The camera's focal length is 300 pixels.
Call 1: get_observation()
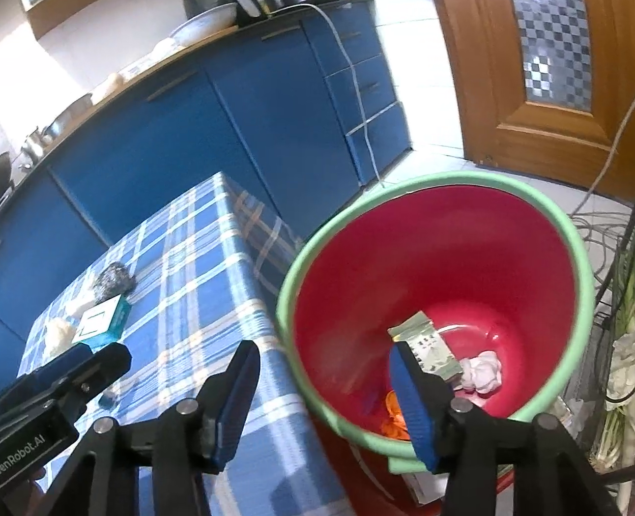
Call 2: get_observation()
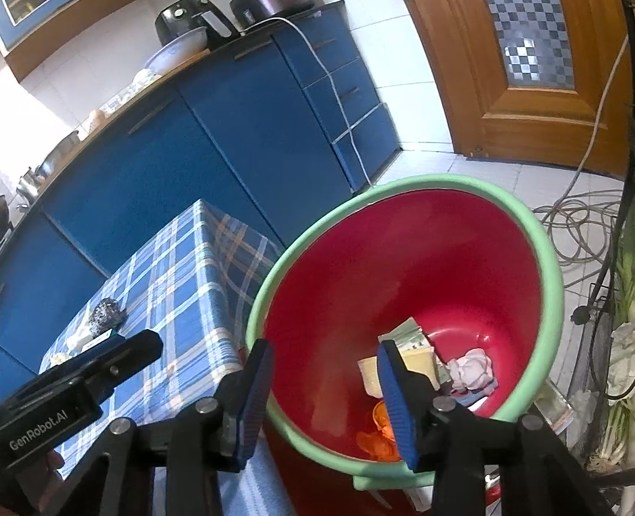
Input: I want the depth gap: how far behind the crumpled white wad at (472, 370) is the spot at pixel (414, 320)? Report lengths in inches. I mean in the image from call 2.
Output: Approx. 3.3in
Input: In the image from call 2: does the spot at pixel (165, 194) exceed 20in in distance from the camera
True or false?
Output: True
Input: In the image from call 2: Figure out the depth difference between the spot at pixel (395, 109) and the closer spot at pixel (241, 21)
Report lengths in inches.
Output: Approx. 13.1in
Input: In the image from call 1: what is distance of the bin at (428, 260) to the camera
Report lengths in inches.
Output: Approx. 13.3in
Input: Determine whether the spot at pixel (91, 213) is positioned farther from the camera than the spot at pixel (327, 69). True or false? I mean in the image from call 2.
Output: False
